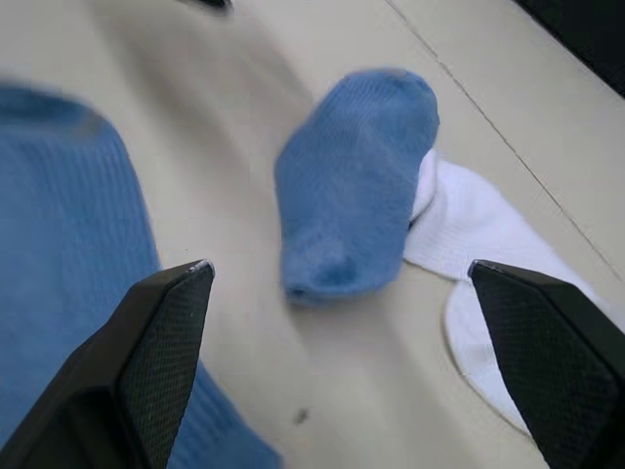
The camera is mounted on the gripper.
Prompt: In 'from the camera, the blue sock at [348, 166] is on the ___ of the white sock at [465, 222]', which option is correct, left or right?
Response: left

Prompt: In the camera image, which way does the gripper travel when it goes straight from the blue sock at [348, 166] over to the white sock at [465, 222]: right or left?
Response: right

